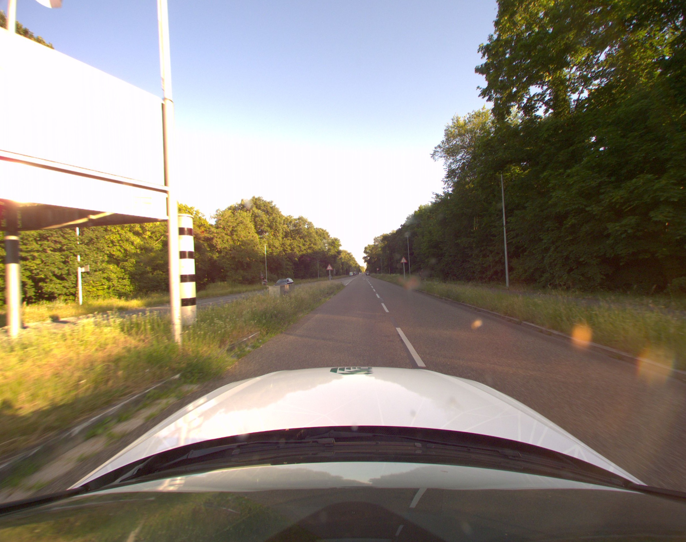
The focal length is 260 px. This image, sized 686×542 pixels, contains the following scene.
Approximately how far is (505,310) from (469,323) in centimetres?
172

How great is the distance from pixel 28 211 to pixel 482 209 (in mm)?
28292

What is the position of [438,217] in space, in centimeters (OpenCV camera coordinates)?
(857, -485, 2434)

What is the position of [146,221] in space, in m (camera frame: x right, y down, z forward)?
(-3.67, -0.86, 4.68)

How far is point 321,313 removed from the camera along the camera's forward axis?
33.0 feet

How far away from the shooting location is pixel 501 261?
62.9 ft

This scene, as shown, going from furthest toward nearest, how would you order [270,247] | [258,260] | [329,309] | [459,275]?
[270,247]
[258,260]
[459,275]
[329,309]

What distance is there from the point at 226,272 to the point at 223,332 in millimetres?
43845

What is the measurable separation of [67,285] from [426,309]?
26376 millimetres

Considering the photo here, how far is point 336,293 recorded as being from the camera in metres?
20.1

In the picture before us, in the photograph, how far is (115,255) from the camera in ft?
94.1

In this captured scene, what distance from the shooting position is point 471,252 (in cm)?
2277

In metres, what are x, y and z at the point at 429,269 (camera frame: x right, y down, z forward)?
(11.99, 0.00, 37.65)

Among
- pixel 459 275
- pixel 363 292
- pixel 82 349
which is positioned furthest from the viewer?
pixel 459 275

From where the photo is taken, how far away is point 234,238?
46856 mm

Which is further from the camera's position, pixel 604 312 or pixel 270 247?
pixel 270 247

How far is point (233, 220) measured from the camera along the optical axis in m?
47.2

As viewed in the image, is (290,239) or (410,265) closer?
(410,265)

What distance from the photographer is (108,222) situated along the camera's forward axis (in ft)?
15.7

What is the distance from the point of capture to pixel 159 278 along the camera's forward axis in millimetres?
28503

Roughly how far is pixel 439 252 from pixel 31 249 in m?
34.8

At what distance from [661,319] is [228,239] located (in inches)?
2009

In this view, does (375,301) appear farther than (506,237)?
No
